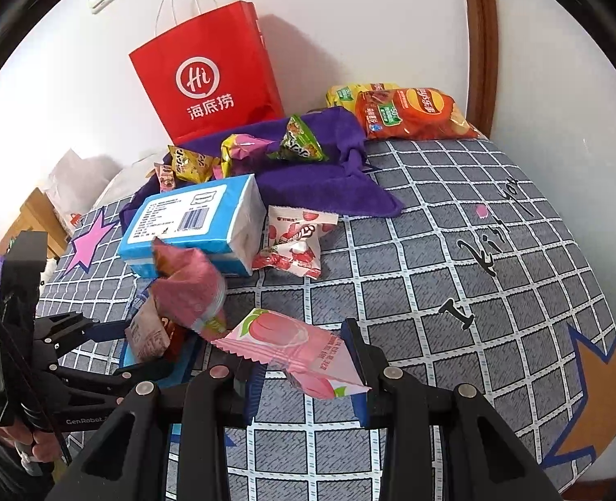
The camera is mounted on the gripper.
[request] Depth estimate for the peach packet seen at x=297, y=342, please.
A. 3.5 inches
B. 5.1 inches
C. 7.3 inches
[reply] A. 3.5 inches
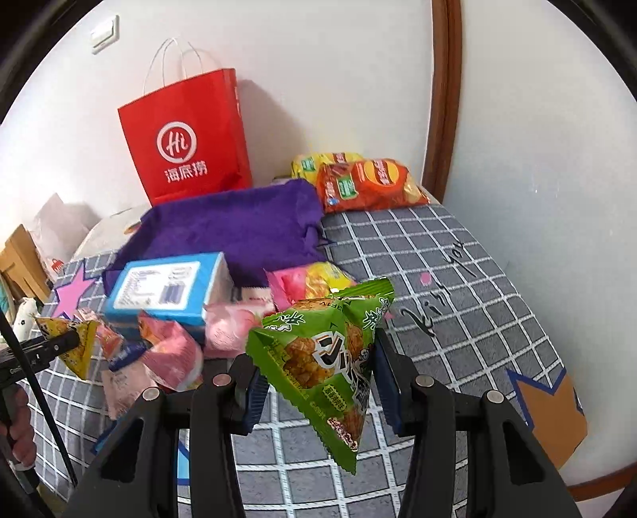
[request] Depth estimate for the green packet seen at x=323, y=351, please.
A. 1.1 inches
B. 2.0 inches
C. 3.3 inches
[reply] C. 3.3 inches
